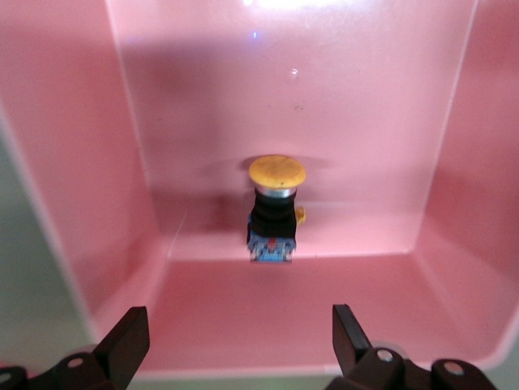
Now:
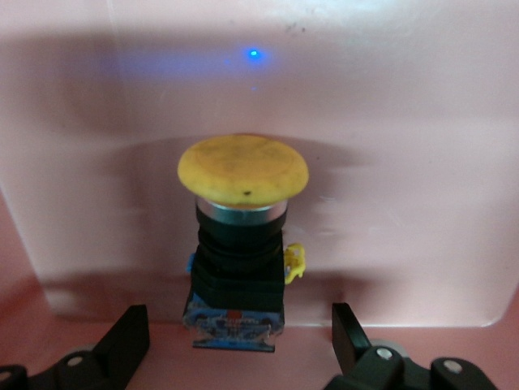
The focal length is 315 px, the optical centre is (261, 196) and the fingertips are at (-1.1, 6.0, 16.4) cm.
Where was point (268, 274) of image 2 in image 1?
[288, 220]
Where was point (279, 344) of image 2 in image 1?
[293, 262]
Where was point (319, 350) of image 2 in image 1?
[312, 267]
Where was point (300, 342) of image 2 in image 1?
[303, 263]
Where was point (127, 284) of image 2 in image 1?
[210, 234]
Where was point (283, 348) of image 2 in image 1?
[294, 266]
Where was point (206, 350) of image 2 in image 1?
[257, 264]
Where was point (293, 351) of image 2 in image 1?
[299, 267]
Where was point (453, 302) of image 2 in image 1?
[387, 239]
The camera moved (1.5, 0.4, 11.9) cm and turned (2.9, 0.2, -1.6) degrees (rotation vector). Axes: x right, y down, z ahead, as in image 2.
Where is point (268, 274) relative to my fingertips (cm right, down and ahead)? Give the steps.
In image 1: (288, 220)
Lens distortion: small
Corrected for the turn = (288, 220) rotated by (-2.9, -0.2, 1.6) degrees = (286, 237)
Disparity in y = 237 - 274 = -37 px
Pixels from centre = 237 - 196 = 41 px
Depth = (focal length * move down - pixels from centre * move ahead) / disparity = (315 * 0.4 - 41 * 11.9) / (-37) = (126 - 487.9) / (-37) = -361.9 / (-37) = 9.8 cm
Right of the camera = (x - centre x) * depth / focal length = (268 - 261) * 9.8 / 315 = 0.2 cm
Down from the camera = (y - centre y) * depth / focal length = (274 - 196) * 9.8 / 315 = 2.4 cm
Offset = (right, down, depth) - fingertips = (0.2, 2.4, 9.8) - (-1.1, 6.0, 16.4) = (1.3, -3.6, -6.6) cm
Is that point where the fingertips would close? no
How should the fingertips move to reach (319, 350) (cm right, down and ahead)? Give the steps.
In image 1: (312, 267)
Lens distortion: small
Corrected for the turn = (312, 267) rotated by (-2.9, -0.2, 1.6) degrees = (309, 285)
Disparity in y = 285 - 350 = -65 px
Pixels from centre = 285 - 196 = 89 px
Depth = (focal length * move down - pixels from centre * move ahead) / disparity = (315 * 0.4 - 89 * 11.9) / (-65) = (126 - 1059.1) / (-65) = -933.1 / (-65) = 14.4 cm
Right of the camera = (x - centre x) * depth / focal length = (319 - 261) * 14.4 / 315 = 2.7 cm
Down from the camera = (y - centre y) * depth / focal length = (350 - 196) * 14.4 / 315 = 7.0 cm
Offset = (right, down, depth) - fingertips = (2.7, 7.0, 14.4) - (-1.1, 6.0, 16.4) = (3.8, 1.0, -2.0) cm
Is that point where the fingertips would close? maybe
